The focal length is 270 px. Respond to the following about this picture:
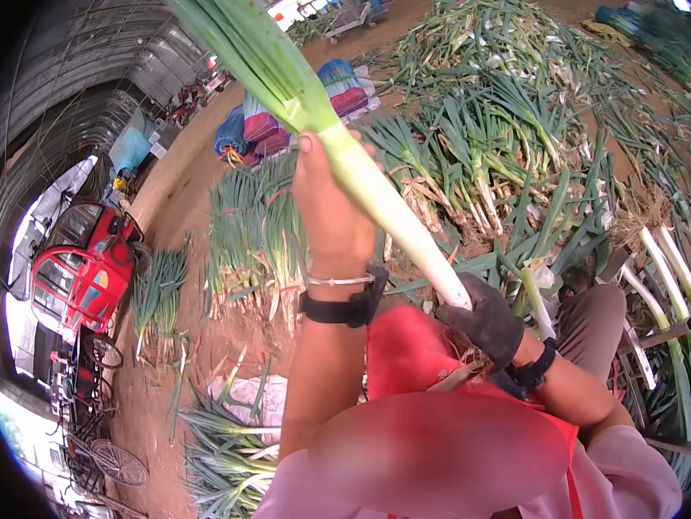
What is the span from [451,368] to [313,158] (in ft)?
1.322

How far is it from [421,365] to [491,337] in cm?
17.5

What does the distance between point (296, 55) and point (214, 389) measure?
5.131 feet

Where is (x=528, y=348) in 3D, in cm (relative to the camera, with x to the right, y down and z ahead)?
(21.9, 11.2, 25.4)

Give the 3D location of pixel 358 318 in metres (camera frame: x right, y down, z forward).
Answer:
(0.013, 0.059, 0.259)

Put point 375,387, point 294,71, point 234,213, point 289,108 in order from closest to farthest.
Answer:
point 294,71
point 289,108
point 375,387
point 234,213

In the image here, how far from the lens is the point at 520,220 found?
78.4cm

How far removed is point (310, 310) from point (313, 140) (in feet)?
0.496

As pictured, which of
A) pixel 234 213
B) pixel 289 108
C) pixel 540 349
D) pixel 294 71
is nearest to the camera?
pixel 294 71

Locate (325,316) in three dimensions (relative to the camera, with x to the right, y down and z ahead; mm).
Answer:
(-19, 54, 248)

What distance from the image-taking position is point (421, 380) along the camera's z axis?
0.409 meters

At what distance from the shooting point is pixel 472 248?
0.832 metres

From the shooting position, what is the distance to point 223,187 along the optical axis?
1.422m

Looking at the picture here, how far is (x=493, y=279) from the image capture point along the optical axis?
0.695 metres

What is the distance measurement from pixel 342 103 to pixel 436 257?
1771 mm

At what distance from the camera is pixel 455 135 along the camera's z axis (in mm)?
932

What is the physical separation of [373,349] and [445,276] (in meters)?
0.233

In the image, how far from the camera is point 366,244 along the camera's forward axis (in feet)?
0.816

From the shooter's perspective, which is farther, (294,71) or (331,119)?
(331,119)

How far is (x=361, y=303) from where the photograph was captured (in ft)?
0.839

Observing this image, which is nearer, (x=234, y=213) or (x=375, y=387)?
(x=375, y=387)

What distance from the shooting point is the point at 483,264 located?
28.65 inches
